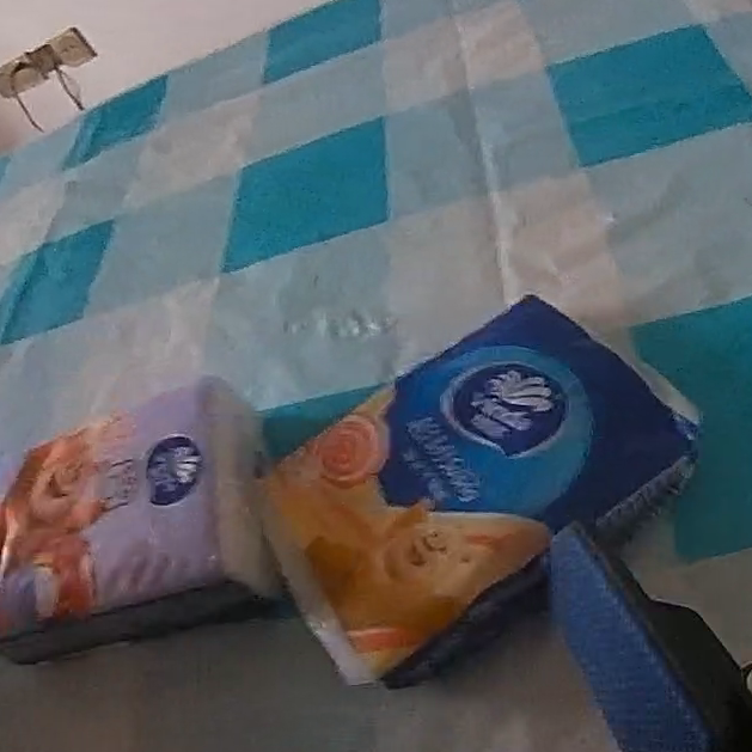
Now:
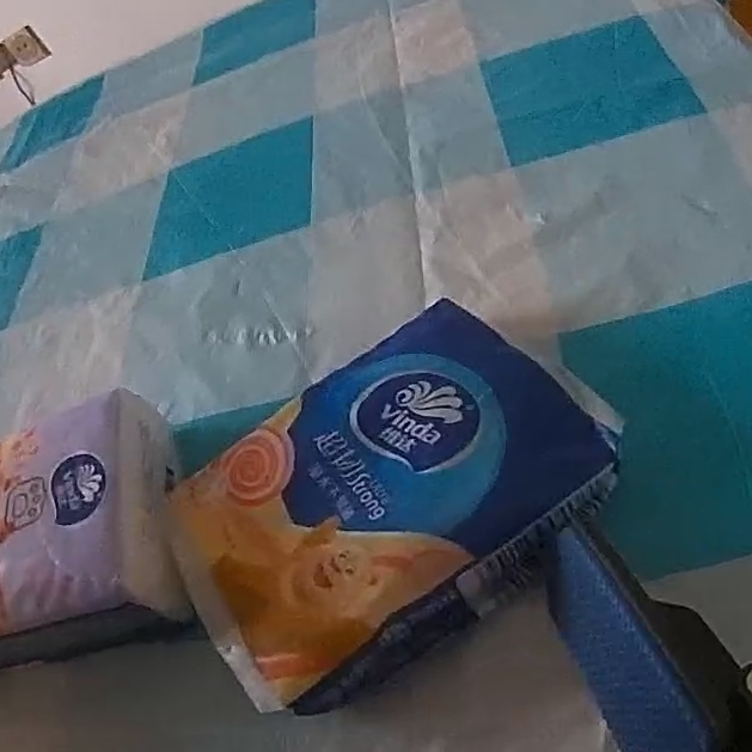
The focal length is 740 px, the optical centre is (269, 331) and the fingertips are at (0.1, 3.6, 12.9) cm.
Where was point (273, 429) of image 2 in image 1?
[366, 415]
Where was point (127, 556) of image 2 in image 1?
[224, 535]
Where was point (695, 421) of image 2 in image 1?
out of view
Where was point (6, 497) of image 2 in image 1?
[97, 480]
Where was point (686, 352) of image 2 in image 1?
out of view
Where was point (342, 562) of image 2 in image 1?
[435, 541]
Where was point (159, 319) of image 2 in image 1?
[239, 311]
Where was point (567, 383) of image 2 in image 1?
[645, 374]
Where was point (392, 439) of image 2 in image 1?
[483, 425]
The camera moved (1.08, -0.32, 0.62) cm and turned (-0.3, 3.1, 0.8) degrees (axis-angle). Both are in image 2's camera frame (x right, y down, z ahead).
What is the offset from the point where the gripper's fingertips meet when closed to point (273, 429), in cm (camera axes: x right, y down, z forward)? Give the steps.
Match in image 1: (366, 415)
Lens distortion: small
Without the rotation = (366, 415) rotated by (0.3, -3.1, -0.8) degrees = (327, 410)
Disparity in x = 327 − 273 = 54 px
Pixels from centre = 327 − 269 = 58 px
Depth = (focal length × move right − pixels from centre × move ahead) ÷ disparity = (740 × 1.08 − 58 × 0.62) ÷ 54 = (799.2 − 35.96) ÷ 54 = 763.24 ÷ 54 = 14.1 cm
Right of the camera = (x − centre x) × depth ÷ focal length = (273 − 269) × 14.1 ÷ 740 = 0.1 cm
Down from the camera = (y − centre y) × depth ÷ focal length = (429 − 331) × 14.1 ÷ 740 = 1.9 cm
Offset = (right, down, depth) − fingertips = (0.1, 1.9, 14.1) − (0.1, 3.6, 12.9) = (0.0, -1.7, 1.2) cm
Between the fingers? no
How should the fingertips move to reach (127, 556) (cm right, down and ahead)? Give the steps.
Match in image 1: (224, 535)
Lens distortion: too large to triangulate
Estimated depth ≈ 13.1 cm
Right of the camera ≈ -2.6 cm
Down from the camera ≈ 4.2 cm
Offset = (right, down, depth) − fingertips = (-2.6, 4.2, 13.1) − (0.1, 3.6, 12.9) = (-2.7, 0.6, 0.2) cm
Between the fingers? maybe
